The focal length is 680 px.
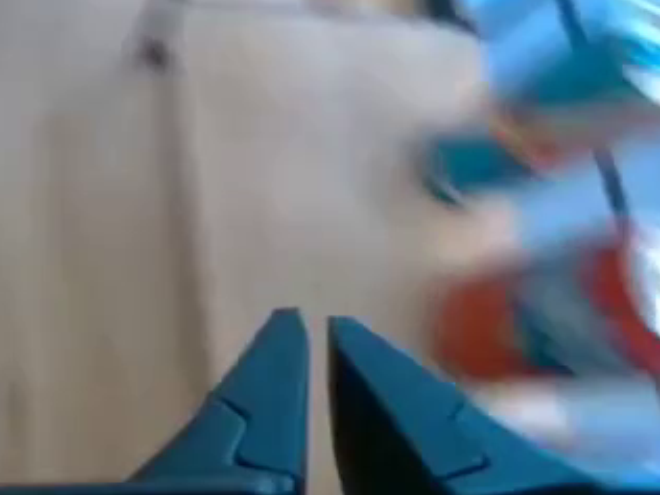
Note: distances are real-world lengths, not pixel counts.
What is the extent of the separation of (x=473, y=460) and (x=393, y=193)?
1.010ft

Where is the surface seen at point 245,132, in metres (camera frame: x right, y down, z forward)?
(-0.042, -0.056, 0.329)

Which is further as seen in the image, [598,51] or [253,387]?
[598,51]

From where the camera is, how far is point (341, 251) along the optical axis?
342 millimetres

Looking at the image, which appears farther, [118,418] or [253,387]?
[118,418]

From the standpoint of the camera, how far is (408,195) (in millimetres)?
371

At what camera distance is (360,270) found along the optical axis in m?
0.345

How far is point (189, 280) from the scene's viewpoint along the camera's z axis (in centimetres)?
34.5

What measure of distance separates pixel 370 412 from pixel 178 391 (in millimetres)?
268

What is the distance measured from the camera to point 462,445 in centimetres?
6.6

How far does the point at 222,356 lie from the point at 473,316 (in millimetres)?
118

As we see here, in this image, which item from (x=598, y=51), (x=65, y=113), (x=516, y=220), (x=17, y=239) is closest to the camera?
(x=598, y=51)

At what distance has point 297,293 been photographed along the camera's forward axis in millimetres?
325

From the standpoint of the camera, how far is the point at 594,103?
0.283m

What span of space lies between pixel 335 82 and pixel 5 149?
0.172 m

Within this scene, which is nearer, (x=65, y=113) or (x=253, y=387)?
(x=253, y=387)

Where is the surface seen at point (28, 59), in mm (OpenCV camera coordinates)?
(-152, -95, 326)

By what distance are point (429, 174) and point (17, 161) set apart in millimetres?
211

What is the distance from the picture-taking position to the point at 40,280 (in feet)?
1.008

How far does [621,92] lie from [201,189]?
0.592ft

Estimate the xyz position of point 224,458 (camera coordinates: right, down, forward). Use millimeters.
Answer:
(-10, 19, 61)

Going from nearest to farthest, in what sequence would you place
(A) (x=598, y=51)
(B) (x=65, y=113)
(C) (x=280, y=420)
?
(C) (x=280, y=420)
(A) (x=598, y=51)
(B) (x=65, y=113)

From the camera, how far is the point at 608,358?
0.270 meters
